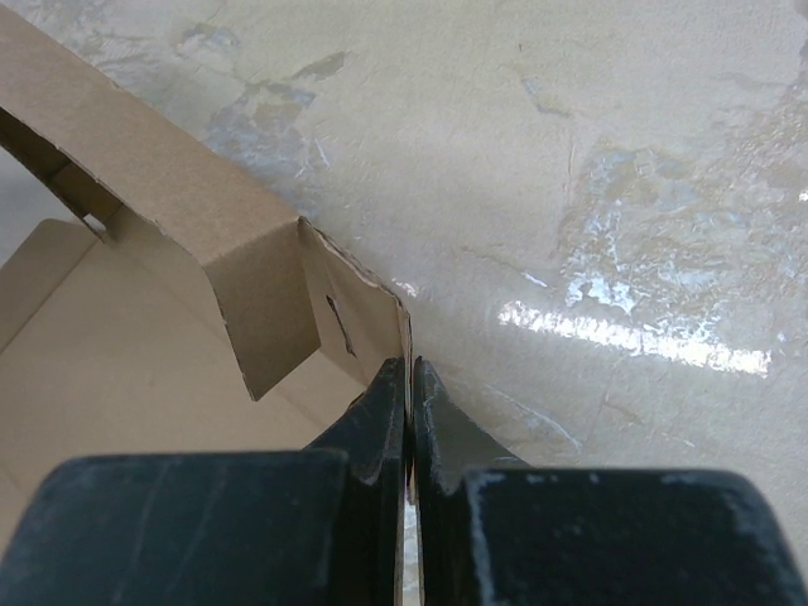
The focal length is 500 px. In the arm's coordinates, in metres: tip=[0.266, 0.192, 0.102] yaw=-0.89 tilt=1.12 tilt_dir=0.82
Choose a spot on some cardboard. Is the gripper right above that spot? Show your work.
Cardboard: pixel (144, 327)
Spot straight below the gripper: (462, 389)
Gap right in the image ≈ -0.177 m
Gap up in the image ≈ 0.036 m
Image right, in the arm's axes = (cos(yaw), sin(yaw)) = (cos(-0.89), sin(-0.89)) = (0.629, -0.777)
Image up, in the arm's axes = (-sin(yaw), cos(yaw)) = (0.777, 0.629)
Move = gap right * image right + gap up * image up = -0.177 * (0.629, -0.777) + 0.036 * (0.777, 0.629) = (-0.083, 0.160) m
New position = tip + move = (0.266, 0.192) + (-0.083, 0.160) = (0.183, 0.352) m
Distance to move = sqrt((-0.083)^2 + 0.160^2) = 0.180 m
Lined up (within 0.02 m)? 0.180 >= 0.02, so no
